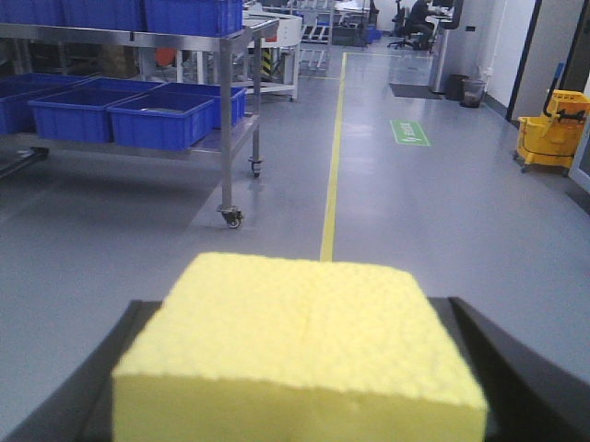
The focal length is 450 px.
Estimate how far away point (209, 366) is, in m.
0.072
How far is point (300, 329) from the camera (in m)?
0.083
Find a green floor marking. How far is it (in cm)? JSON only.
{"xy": [407, 133], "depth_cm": 373.6}
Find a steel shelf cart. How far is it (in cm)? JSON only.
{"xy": [225, 138], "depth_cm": 198.3}
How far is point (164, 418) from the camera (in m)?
0.071
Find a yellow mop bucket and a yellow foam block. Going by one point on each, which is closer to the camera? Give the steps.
Yellow mop bucket: at (551, 128), depth ≈ 284.0 cm
Yellow foam block: at (300, 344), depth ≈ 7.9 cm
Comparison: 7.9 < 284.0
Answer: yellow foam block
